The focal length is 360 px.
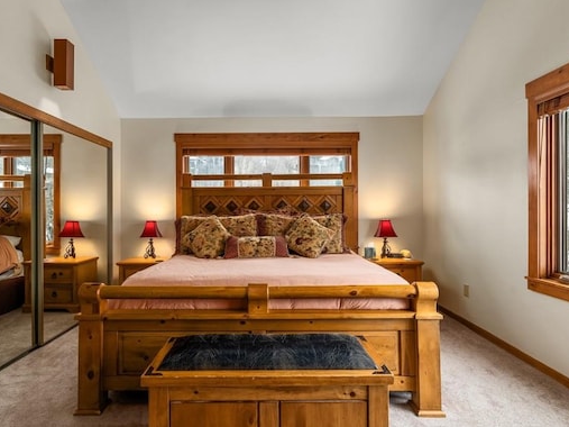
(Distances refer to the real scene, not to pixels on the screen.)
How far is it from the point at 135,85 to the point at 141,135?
0.63 metres

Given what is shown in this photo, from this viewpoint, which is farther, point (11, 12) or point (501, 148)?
point (501, 148)

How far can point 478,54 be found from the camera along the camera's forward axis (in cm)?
333

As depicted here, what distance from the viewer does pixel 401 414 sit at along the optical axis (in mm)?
2062

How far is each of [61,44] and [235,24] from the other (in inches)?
60.3

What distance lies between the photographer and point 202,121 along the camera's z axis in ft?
14.4

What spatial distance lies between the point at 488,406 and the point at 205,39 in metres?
3.78

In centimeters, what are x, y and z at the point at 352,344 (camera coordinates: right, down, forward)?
(35, 67, 182)

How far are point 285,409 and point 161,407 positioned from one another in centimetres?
54

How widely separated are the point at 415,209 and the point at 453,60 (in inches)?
68.1

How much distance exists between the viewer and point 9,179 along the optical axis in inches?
104

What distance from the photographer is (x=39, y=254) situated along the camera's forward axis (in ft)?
9.63

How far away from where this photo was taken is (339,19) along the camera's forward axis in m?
3.38

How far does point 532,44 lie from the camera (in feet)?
8.76

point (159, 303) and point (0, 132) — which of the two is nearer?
point (159, 303)

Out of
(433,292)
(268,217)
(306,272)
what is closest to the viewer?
(433,292)

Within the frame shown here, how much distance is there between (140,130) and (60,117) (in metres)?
1.26

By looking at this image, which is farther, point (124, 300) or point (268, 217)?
point (268, 217)

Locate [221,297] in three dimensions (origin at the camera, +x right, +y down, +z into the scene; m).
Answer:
(-0.36, 0.48, 2.04)

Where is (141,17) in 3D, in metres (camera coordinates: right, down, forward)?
(-1.34, -1.84, 3.31)

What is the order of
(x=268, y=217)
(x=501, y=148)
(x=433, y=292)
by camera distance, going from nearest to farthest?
(x=433, y=292)
(x=501, y=148)
(x=268, y=217)

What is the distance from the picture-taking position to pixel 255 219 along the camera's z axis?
372 cm

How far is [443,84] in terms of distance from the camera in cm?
398
